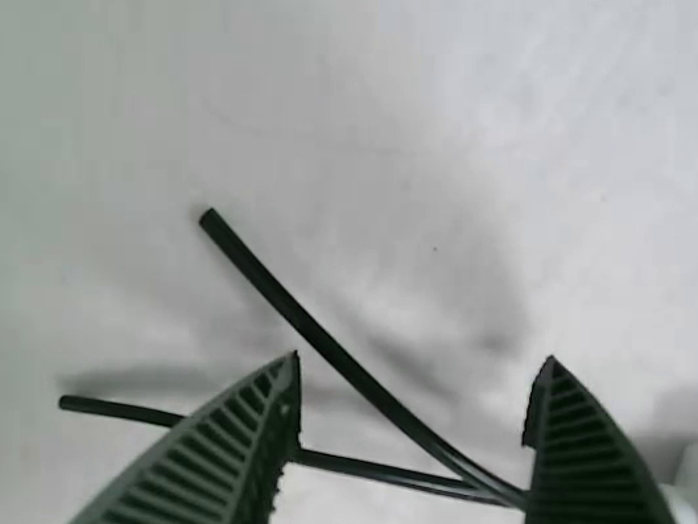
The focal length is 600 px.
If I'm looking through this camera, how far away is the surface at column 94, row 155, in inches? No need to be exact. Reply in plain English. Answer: The surface at column 94, row 155 has a depth from the camera of 5 in.
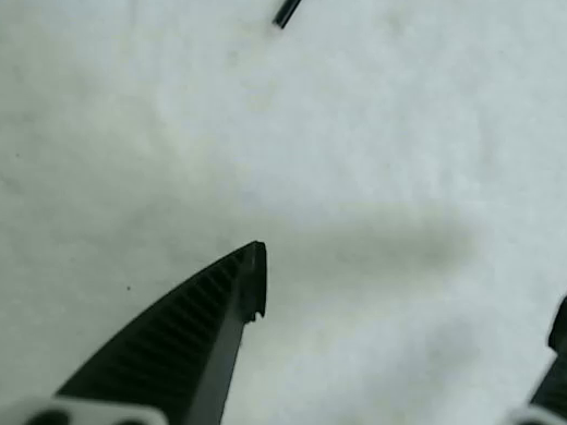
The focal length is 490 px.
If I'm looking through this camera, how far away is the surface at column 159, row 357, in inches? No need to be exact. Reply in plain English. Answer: The surface at column 159, row 357 has a depth from the camera of 3 in.
